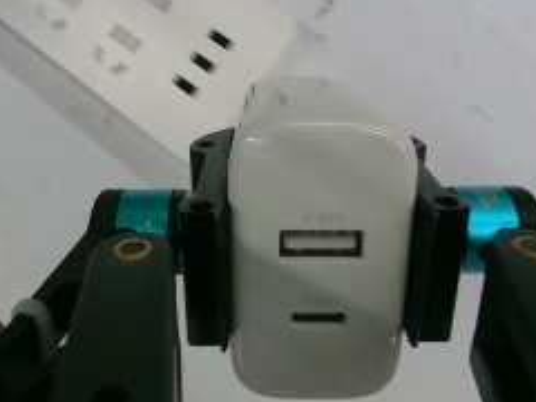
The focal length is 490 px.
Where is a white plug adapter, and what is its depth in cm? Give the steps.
Location: (322, 157)
Edge pixels: (233, 237), (407, 237)
Apparent size = 407 - 233 = 174 px
Actual size ≈ 2.9 cm
Depth = focal length · actual size / apparent size = 490 · 2.9 / 174 = 8.2 cm
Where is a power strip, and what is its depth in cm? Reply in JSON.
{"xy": [164, 34], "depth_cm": 23.9}
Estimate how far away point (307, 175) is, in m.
0.077
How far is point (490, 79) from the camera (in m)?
0.240
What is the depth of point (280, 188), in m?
0.078
